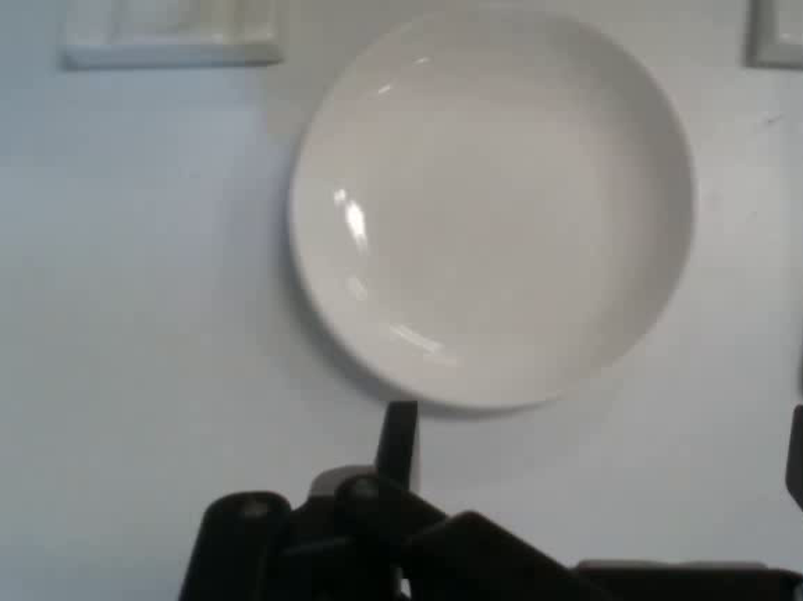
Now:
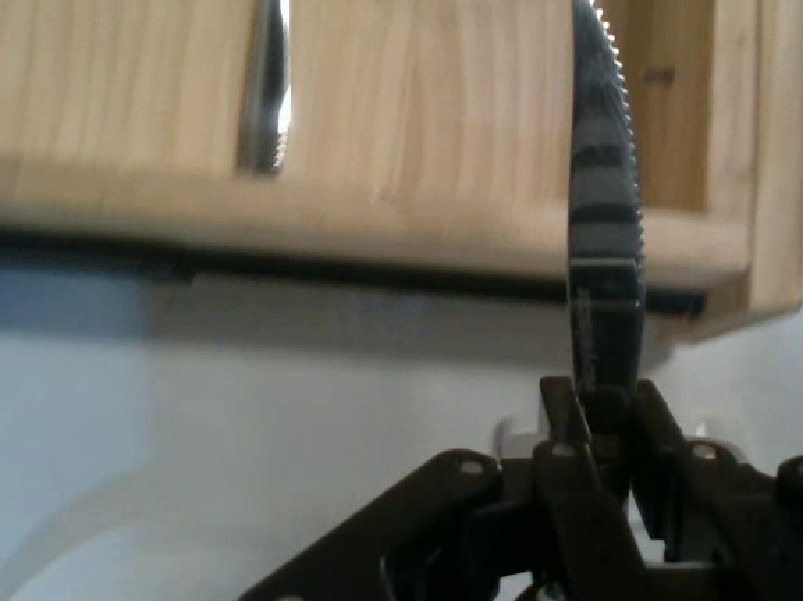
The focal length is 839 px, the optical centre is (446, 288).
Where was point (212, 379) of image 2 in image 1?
out of view
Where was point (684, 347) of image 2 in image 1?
out of view
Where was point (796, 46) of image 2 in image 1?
out of view
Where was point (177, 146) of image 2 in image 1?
out of view
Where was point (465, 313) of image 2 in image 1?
out of view
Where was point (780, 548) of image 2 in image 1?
on the gripper
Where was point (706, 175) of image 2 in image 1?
out of view
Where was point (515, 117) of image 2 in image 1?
out of view
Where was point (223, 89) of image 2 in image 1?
out of view
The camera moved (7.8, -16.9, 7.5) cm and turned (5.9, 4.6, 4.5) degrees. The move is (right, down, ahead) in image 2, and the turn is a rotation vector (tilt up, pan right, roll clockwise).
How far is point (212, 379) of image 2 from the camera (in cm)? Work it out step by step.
Match in image 1: out of view, so can't triangulate
Estimated depth ~ 35.6 cm
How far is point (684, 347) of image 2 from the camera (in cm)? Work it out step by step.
Match in image 1: out of view, so can't triangulate
Estimated depth ~ 36.7 cm
